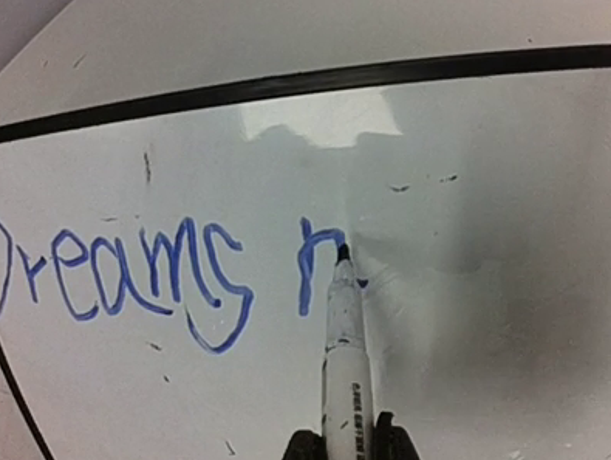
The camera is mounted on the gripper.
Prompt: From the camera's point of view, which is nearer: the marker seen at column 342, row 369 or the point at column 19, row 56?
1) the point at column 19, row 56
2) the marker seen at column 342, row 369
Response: 2)

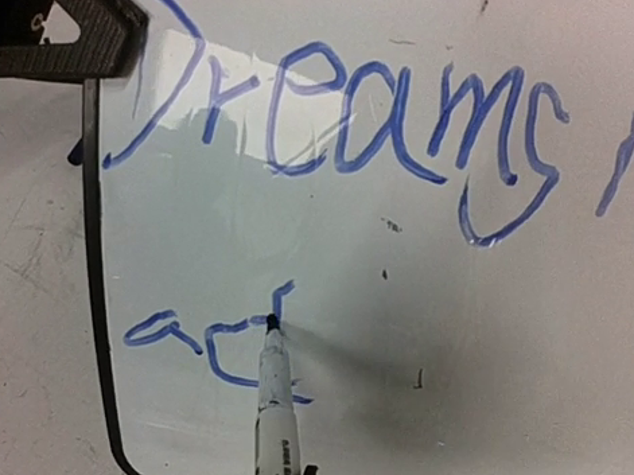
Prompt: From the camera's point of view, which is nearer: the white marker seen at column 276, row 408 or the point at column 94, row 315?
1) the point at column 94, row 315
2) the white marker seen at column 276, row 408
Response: 2)

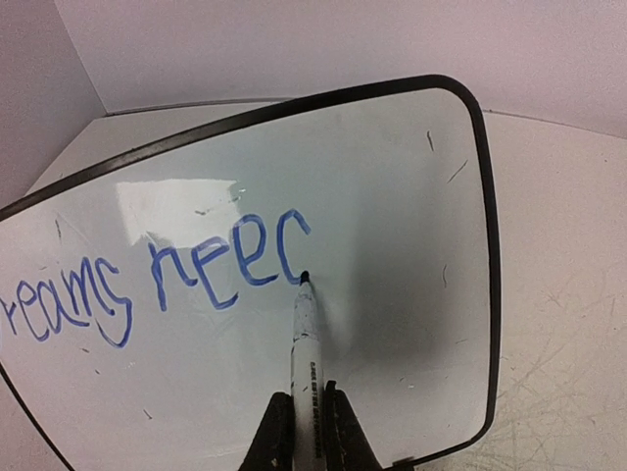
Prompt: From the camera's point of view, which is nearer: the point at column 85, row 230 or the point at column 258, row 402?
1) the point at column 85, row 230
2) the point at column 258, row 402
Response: 1)

